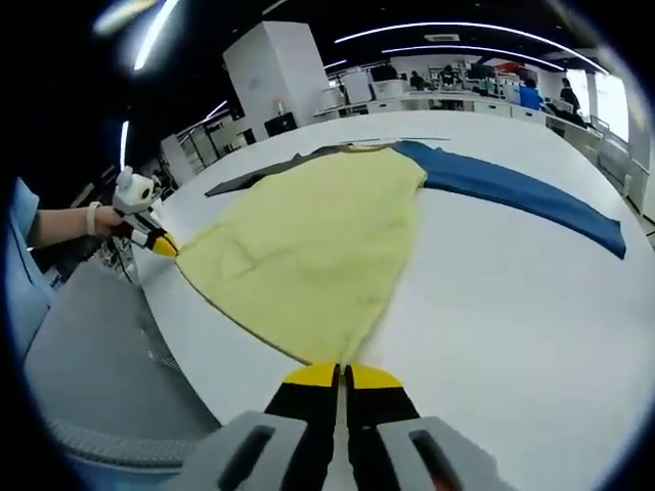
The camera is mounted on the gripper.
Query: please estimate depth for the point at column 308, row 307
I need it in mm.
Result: 153 millimeters
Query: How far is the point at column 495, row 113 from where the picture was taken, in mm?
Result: 1269 millimeters
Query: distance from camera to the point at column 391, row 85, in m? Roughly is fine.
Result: 1.68 meters
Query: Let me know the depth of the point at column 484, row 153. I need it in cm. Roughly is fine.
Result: 28 centimeters
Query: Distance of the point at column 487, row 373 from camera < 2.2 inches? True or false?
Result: False
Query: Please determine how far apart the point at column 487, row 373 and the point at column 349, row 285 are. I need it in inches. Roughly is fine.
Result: 4 inches
